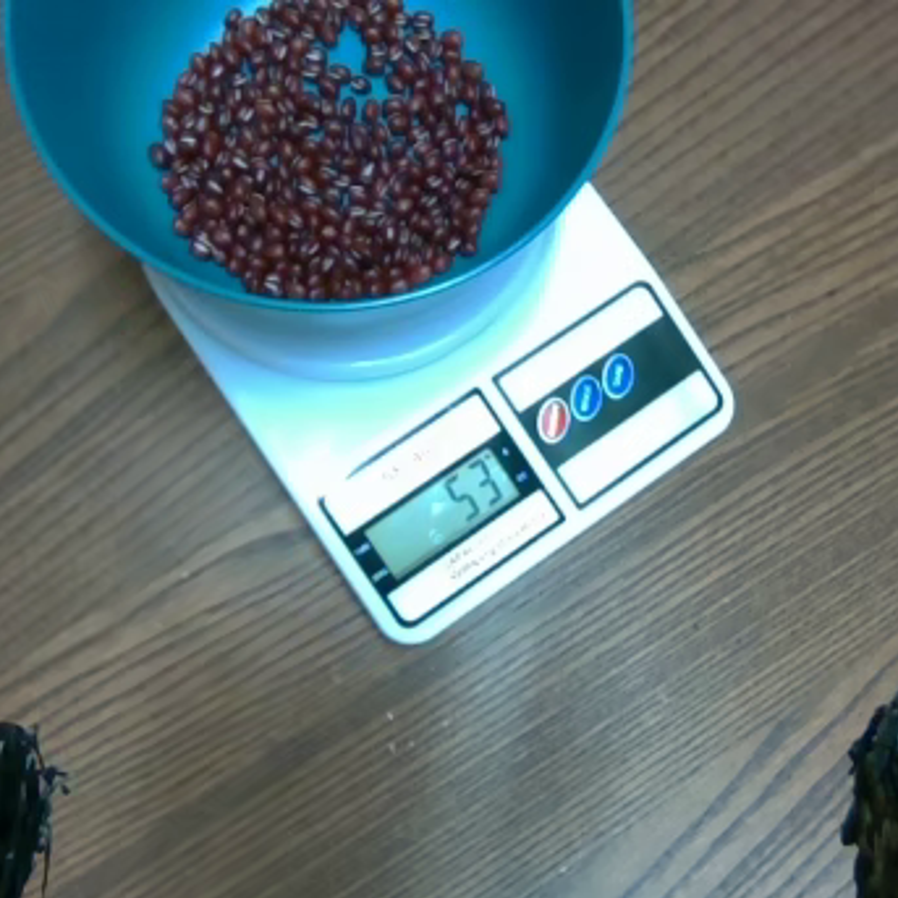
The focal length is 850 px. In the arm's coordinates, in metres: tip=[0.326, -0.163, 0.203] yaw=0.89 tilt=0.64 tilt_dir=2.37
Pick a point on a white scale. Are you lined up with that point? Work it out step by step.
White scale: at (464, 420)
Where the gripper would land, going straight down: (414, 675)
Error right in the image ≈ 0.015 m
Error up in the image ≈ 0.087 m
Image right, in the arm's axes = (cos(yaw), sin(yaw)) = (cos(0.89), sin(0.89)) = (0.629, 0.777)
Image up, in the arm's axes = (-sin(yaw), cos(yaw)) = (-0.777, 0.629)
Move = error right * image right + error up * image up = 0.015 * (0.629, 0.777) + 0.087 * (-0.777, 0.629) = (-0.058, 0.066) m
Goal = tip + move = (0.326, -0.163) + (-0.058, 0.066) = (0.268, -0.097) m
Distance to move = sqrt((-0.058)^2 + 0.066^2) = 0.088 m
Lined up (within 0.02 m)? 0.088 >= 0.02, so no
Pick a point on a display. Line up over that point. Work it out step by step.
Display: at (469, 496)
Where the gripper would land, going straight down: (414, 675)
Error right in the image ≈ 0.017 m
Error up in the image ≈ 0.061 m
Image right, in the arm's axes = (cos(yaw), sin(yaw)) = (cos(0.89), sin(0.89)) = (0.629, 0.777)
Image up, in the arm's axes = (-sin(yaw), cos(yaw)) = (-0.777, 0.629)
Move = error right * image right + error up * image up = 0.017 * (0.629, 0.777) + 0.061 * (-0.777, 0.629) = (-0.037, 0.052) m
Goal = tip + move = (0.326, -0.163) + (-0.037, 0.052) = (0.289, -0.111) m
Distance to move = sqrt((-0.037)^2 + 0.052^2) = 0.064 m
Lined up before the move (within 0.02 m)? 0.064 >= 0.02, so no
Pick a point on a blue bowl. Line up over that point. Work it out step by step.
Blue bowl: at (98, 51)
Where the gripper would land, going straight down: (414, 675)
Error right in the image ≈ -0.100 m
Error up in the image ≈ 0.184 m
Image right, in the arm's axes = (cos(yaw), sin(yaw)) = (cos(0.89), sin(0.89)) = (0.629, 0.777)
Image up, in the arm's axes = (-sin(yaw), cos(yaw)) = (-0.777, 0.629)
Move = error right * image right + error up * image up = -0.100 * (0.629, 0.777) + 0.184 * (-0.777, 0.629) = (-0.206, 0.038) m
Goal = tip + move = (0.326, -0.163) + (-0.206, 0.038) = (0.120, -0.125) m
Distance to move = sqrt((-0.206)^2 + 0.038^2) = 0.209 m
Lined up before the move (within 0.02 m)? 0.209 >= 0.02, so no
